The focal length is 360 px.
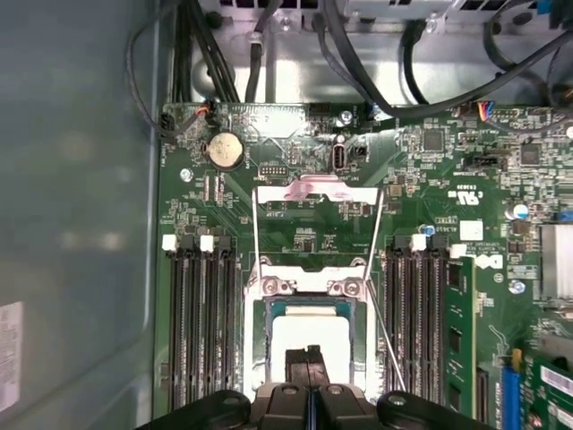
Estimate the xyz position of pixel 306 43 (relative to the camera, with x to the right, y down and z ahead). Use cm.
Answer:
(1.4, -11.3, 22.9)

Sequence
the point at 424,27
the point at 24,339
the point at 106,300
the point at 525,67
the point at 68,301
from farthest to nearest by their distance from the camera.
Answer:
1. the point at 424,27
2. the point at 525,67
3. the point at 106,300
4. the point at 68,301
5. the point at 24,339

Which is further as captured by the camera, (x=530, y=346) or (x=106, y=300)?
(x=530, y=346)

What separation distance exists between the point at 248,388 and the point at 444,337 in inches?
4.51

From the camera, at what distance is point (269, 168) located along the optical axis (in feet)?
0.692

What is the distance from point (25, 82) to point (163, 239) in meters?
0.101

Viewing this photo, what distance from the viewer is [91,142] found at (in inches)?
5.68

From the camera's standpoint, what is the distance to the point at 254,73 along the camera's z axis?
0.229 m

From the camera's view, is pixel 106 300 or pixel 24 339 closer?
pixel 24 339

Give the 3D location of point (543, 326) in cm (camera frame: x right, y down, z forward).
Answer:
(15.1, 6.3, 20.4)

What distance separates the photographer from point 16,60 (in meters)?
0.103

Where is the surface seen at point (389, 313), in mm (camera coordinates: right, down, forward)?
(60, 55, 203)

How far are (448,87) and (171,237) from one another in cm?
19.4

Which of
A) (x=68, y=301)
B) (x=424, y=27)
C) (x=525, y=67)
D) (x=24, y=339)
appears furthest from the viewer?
(x=424, y=27)

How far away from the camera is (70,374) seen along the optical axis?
13.1 cm

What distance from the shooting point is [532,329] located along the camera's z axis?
20.4 cm

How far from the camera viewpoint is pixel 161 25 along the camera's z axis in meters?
0.212

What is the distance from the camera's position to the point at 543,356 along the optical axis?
0.584 feet

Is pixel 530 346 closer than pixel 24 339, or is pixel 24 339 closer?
pixel 24 339

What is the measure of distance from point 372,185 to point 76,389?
0.174 meters

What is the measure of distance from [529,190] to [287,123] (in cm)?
14.9

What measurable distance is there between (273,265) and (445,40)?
18.1cm

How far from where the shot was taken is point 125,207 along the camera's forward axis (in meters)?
0.175
